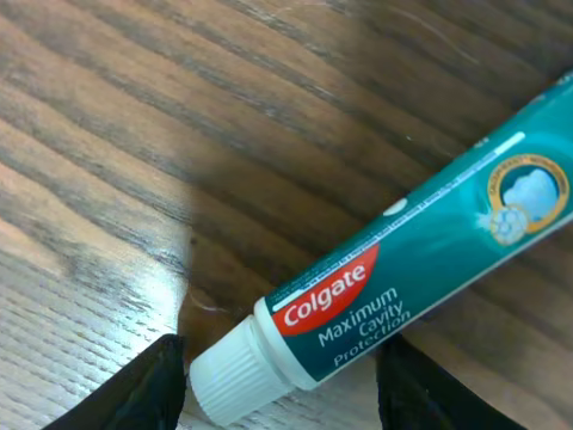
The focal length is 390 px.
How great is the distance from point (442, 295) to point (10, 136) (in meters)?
0.106

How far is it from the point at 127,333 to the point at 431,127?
0.091 metres

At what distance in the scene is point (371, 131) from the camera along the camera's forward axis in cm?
9.2

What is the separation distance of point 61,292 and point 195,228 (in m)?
0.039

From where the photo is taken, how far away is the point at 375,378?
10.0cm

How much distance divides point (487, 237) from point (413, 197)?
15 mm

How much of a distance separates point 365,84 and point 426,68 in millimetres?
14

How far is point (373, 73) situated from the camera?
90mm

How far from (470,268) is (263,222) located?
0.152 feet

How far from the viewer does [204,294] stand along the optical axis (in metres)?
0.097

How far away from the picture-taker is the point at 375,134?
0.302 ft

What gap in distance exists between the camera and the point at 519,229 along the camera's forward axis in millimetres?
73

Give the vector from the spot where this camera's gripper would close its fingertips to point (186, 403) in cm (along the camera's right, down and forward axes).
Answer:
(-2.2, 1.6, 0.6)

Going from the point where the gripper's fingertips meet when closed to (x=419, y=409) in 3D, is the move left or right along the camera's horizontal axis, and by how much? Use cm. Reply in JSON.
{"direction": "right", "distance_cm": 2.7}

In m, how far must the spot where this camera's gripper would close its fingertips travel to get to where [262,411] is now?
0.018

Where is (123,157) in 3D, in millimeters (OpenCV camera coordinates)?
(-40, -14, 93)

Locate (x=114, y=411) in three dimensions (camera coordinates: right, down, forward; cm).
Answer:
(-2.8, 3.2, 6.2)

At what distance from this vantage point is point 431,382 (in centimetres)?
7.2

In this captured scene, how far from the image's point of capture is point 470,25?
8.9 centimetres

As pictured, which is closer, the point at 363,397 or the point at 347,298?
the point at 347,298

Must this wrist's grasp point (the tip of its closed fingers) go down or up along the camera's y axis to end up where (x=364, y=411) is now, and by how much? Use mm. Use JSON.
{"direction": "down", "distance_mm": 17}

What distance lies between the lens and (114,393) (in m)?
0.067

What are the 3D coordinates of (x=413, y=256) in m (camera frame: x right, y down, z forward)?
(0.024, 0.008, 0.075)

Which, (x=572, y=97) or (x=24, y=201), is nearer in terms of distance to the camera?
(x=572, y=97)
